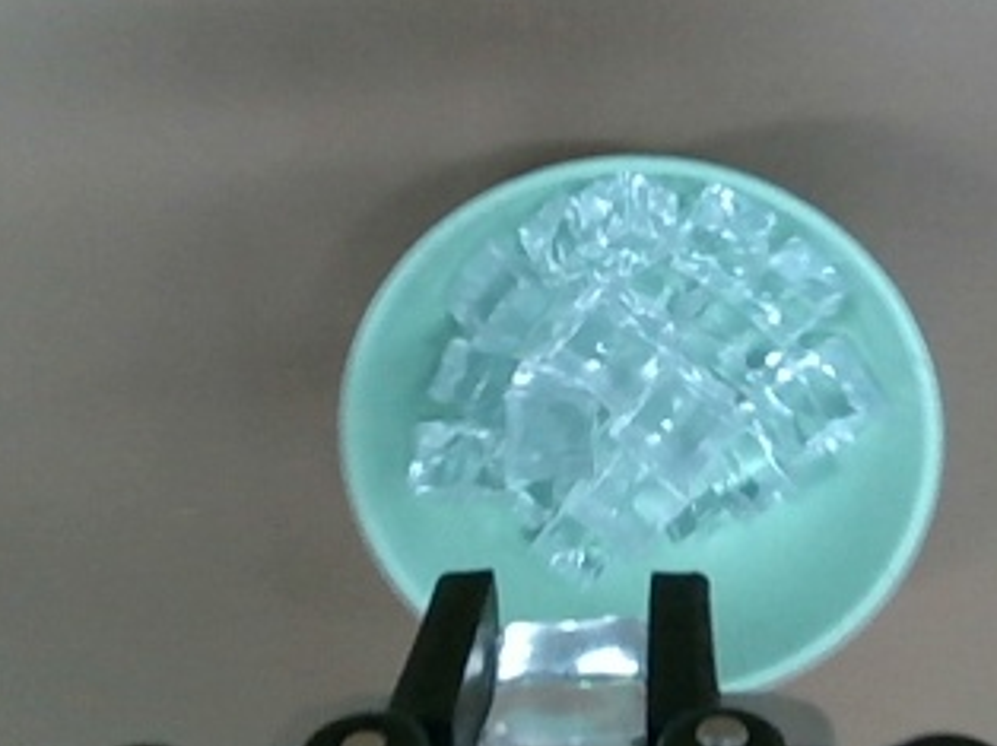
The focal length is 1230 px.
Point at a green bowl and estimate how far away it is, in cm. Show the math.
Position in the image: (804, 569)
Edges: (357, 333), (939, 480)
Size in pixels = sqrt((939 - 357)^2 + (480 - 333)^2) = 600 px
Physical size ≈ 13.1 cm
Depth = focal length * physical size / size in pixels = 1230 * 13.1 / 600 = 26.9 cm
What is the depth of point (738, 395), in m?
0.291
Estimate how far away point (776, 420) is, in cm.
29.1
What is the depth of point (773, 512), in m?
0.295
